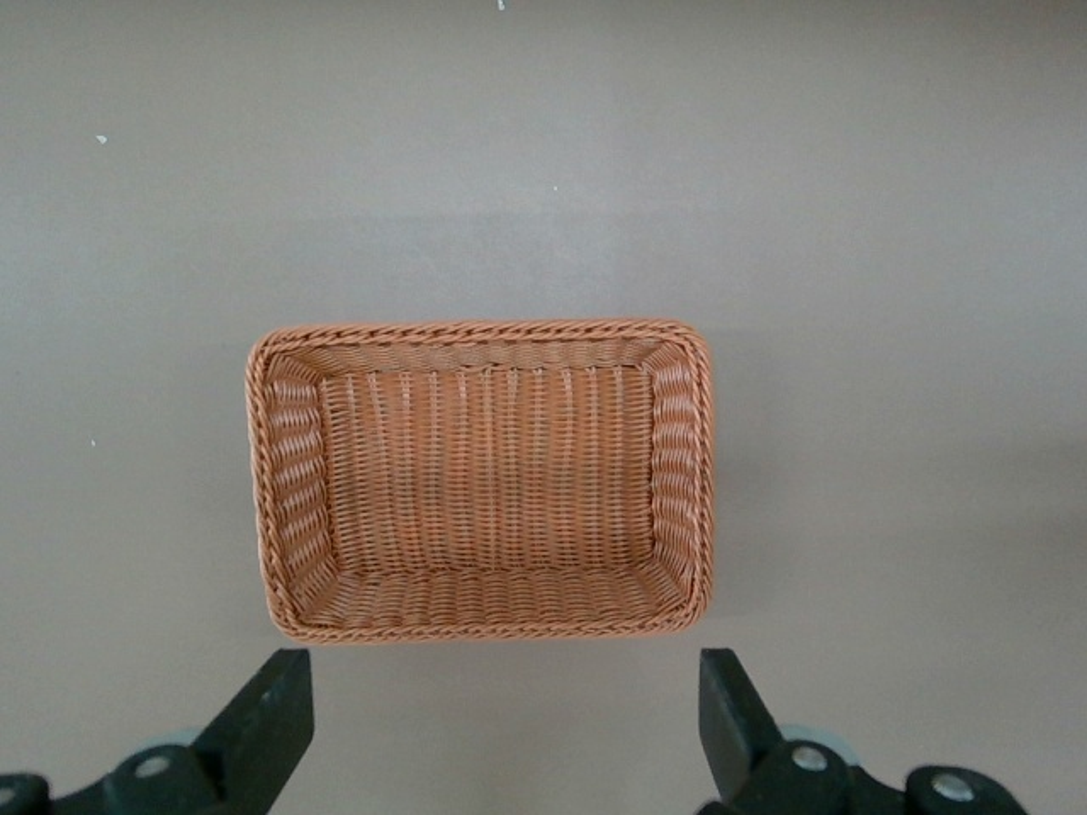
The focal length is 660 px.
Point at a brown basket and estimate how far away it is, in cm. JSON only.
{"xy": [466, 479], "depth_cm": 54.9}
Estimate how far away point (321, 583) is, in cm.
53.6
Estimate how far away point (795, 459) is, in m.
0.560
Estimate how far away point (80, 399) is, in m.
0.535
